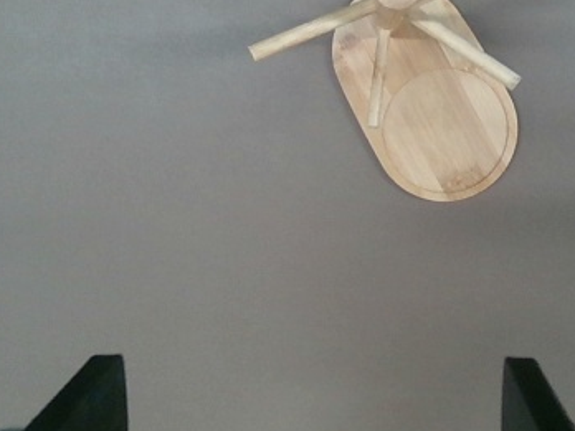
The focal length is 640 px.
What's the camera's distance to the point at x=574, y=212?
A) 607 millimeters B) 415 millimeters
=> A)
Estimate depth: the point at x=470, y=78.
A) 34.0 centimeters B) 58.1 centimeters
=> B)
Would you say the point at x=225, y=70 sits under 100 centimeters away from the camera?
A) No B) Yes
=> B)
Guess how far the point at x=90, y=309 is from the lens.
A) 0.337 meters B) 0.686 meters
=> B)
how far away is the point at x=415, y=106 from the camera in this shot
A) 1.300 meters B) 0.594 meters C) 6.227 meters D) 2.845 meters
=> B)
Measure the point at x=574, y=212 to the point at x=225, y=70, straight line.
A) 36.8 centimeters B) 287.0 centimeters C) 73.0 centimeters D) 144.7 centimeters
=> A)
